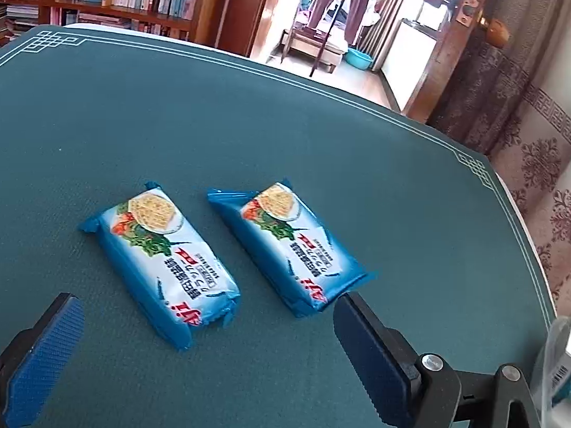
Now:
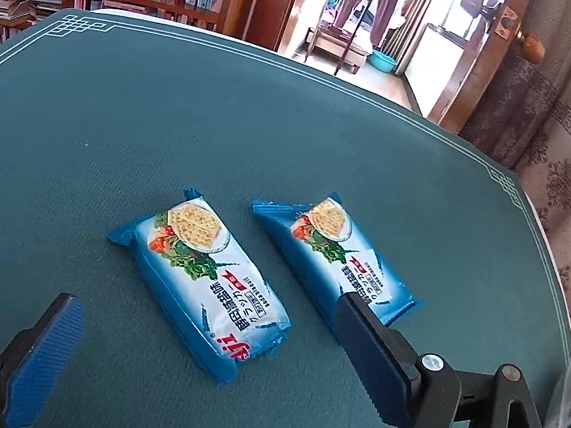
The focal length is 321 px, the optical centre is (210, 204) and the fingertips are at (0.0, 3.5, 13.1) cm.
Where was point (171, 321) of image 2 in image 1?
[132, 294]
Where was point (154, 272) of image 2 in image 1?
[116, 252]
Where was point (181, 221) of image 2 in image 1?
[140, 208]
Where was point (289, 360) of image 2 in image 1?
[245, 330]
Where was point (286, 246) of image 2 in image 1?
[237, 227]
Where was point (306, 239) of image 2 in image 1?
[255, 220]
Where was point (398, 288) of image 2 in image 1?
[348, 262]
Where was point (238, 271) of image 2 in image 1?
[190, 248]
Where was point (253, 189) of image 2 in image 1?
[211, 181]
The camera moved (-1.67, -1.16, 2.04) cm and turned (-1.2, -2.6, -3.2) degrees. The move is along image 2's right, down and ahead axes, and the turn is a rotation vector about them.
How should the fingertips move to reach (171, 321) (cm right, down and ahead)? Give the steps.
Same point in image 1: (132, 294)
Lens distortion: small
With the camera's turn undone = (132, 294) rotated by (1.2, 2.6, 3.2) degrees = (143, 282)
Parallax in y = 282 - 321 = -39 px
Pixels from centre = 282 - 204 = 78 px
Depth = (focal length * move down - pixels from centre * move ahead) / parallax = (321 * (-1.16) - 78 * 2.04) / (-39) = (-372.36 - 159.12) / (-39) = -531.48 / (-39) = 13.6 cm
Right of the camera ~ -1.8 cm
Down from the camera ~ 5.3 cm
From the fingertips = (right, down, depth) - fingertips = (-1.8, 5.3, 13.6) - (0.0, 3.5, 13.1) = (-1.8, 1.8, 0.5) cm
If I closed now, would that point be between the fingertips? no
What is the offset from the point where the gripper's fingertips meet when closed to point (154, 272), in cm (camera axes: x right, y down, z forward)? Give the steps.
Same point in image 1: (116, 252)
Lens distortion: small
With the camera's turn undone = (116, 252) rotated by (1.2, 2.6, 3.2) degrees = (130, 240)
Parallax in y = 240 - 272 = -32 px
Pixels from centre = 240 - 204 = 36 px
Depth = (focal length * move down - pixels from centre * move ahead) / parallax = (321 * (-1.16) - 36 * 2.04) / (-32) = (-372.36 - 73.44) / (-32) = -445.8 / (-32) = 13.9 cm
Right of the camera = (x - centre x) * depth / focal length = (154 - 210) * 13.9 / 321 = -2.4 cm
Down from the camera = (y - centre y) * depth / focal length = (272 - 204) * 13.9 / 321 = 2.9 cm
From the fingertips = (right, down, depth) - fingertips = (-2.4, 2.9, 13.9) - (0.0, 3.5, 13.1) = (-2.4, -0.6, 0.8) cm
If I closed now, would that point be between the fingertips? maybe
